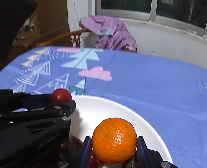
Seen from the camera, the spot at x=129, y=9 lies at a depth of 1134 millimeters.
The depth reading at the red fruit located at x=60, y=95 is 163 millimeters.
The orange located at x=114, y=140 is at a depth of 102 millimeters.
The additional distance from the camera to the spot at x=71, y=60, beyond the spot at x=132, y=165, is 267 millimeters.
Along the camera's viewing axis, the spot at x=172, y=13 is 980 millimeters out.
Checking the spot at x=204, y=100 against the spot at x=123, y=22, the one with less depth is the spot at x=204, y=100.
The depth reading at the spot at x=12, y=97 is 125 millimeters.
